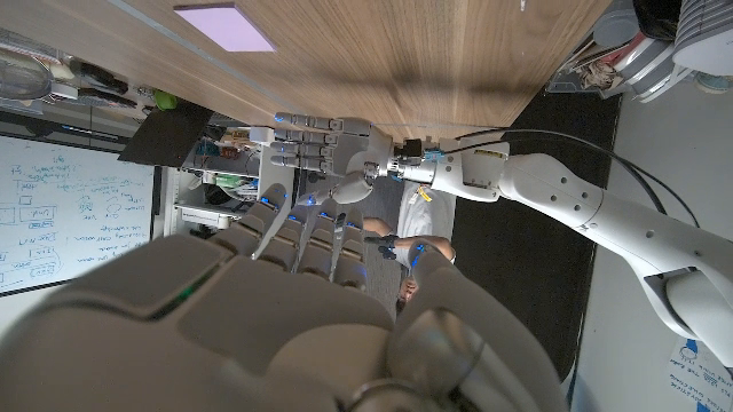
**the spot at (133, 224) or the spot at (102, 60) nearer to camera
A) the spot at (133, 224)
B) the spot at (102, 60)**
B

**How do the spot at (171, 52) and the spot at (603, 391) compare, which is closer to the camera?
A) the spot at (603, 391)
B) the spot at (171, 52)**
B

**What is the distance between the camera and the spot at (113, 159)?
A) 1.60 m
B) 2.52 m
C) 3.97 m
D) 1.02 m**
A

**How far into the scene is the spot at (430, 224), counting from the camera?
A) 1.56 m
B) 1.07 m**
A

**Distance of the spot at (584, 387) from the lens?
A) 0.43 m
B) 1.00 m
C) 0.66 m
D) 1.52 m**
D

